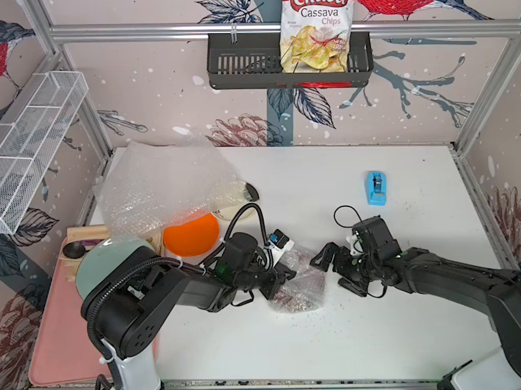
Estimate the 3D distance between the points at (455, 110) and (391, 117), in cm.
19.2
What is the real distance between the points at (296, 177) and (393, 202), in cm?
29.1
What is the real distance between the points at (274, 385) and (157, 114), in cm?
82.3
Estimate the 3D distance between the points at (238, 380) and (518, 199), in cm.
86.0
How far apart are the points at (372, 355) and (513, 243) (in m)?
0.535
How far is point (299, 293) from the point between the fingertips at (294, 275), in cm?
6.3
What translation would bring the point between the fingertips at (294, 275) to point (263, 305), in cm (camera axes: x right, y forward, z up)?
-7.5, -1.6, -6.9
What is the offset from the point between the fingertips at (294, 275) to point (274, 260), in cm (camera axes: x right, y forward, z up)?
-5.1, -9.3, 5.8
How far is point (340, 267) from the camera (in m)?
0.812
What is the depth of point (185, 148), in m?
1.242
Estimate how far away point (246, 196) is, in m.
1.094
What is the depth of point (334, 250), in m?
0.843
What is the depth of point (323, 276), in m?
0.921
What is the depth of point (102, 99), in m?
1.117
